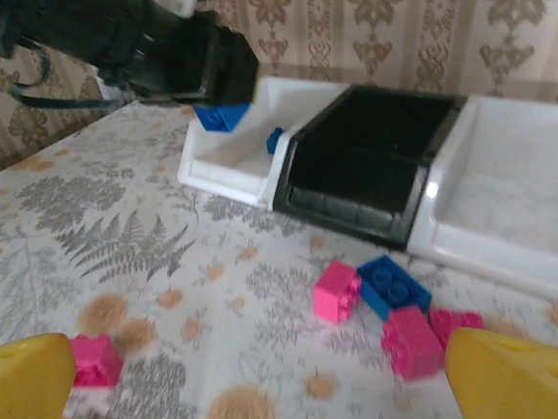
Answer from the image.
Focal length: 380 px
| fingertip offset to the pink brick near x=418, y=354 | 0.09 metres to the right, 0.10 metres down, 0.09 metres forward |
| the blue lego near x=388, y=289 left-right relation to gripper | right |
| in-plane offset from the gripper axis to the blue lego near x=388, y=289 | 0.09 metres to the right, 0.09 metres down |
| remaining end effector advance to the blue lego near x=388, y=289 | 0.14 metres |
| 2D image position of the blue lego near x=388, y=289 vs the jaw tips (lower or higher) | higher |
